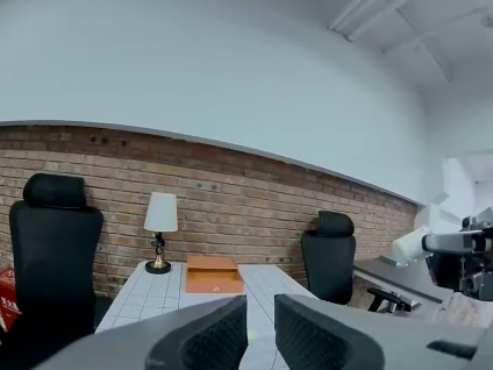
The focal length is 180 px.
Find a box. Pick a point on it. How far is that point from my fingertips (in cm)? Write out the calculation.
Where the fingertips would meet: pixel (268, 291), depth ≈ 11.0 cm
Box: pixel (207, 275), depth ≈ 79.3 cm
Forward = object depth − fingertip depth = 79.3 − 11.0 = 68.3 cm
Right of the fingertips ≈ -24.2 cm
Down from the fingertips ≈ 25.6 cm
Total distance = √(forward² + right² + down²) = √(68.3² + (-24.2)² + 25.6²) = 76.8 cm
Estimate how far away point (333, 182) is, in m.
1.297
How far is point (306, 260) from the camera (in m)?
1.072
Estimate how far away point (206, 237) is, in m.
0.994
